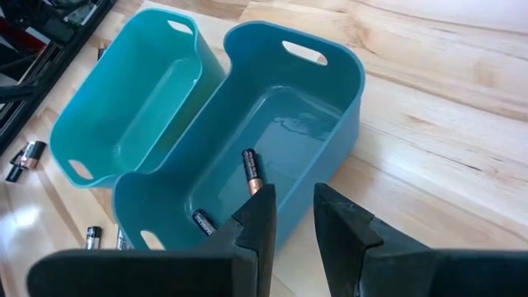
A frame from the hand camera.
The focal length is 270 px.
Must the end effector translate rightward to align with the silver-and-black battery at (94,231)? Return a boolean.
false
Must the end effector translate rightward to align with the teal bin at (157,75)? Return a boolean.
false
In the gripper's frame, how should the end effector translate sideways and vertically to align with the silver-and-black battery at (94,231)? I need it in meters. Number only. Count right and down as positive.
[-0.222, 0.151]
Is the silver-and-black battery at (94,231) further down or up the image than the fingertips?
down
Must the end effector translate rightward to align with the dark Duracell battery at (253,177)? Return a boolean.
false
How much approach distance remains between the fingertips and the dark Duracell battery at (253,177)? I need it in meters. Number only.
0.130
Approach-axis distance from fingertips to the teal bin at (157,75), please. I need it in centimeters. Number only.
29.6
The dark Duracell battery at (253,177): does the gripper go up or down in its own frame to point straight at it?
down
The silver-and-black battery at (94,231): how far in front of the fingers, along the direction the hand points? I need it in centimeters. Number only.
17.4
